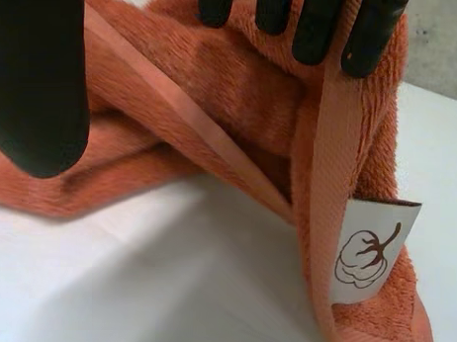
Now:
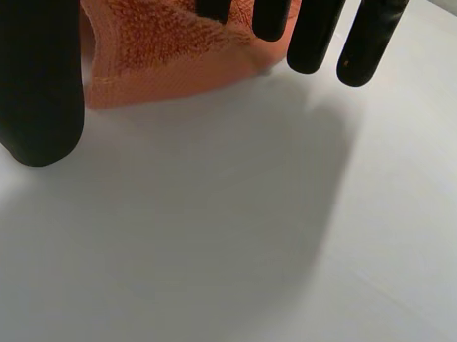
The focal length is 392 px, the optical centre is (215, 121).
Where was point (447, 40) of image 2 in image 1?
out of view
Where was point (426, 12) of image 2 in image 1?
out of view
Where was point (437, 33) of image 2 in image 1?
out of view
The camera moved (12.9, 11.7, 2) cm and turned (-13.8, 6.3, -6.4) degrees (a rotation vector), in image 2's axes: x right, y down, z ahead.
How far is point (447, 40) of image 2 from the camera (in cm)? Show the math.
Same point in image 1: out of view, so can't triangulate
Depth by eye ≈ 45.8 cm
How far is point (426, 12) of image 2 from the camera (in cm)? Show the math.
Same point in image 1: out of view, so can't triangulate
Depth by eye ≈ 49.9 cm
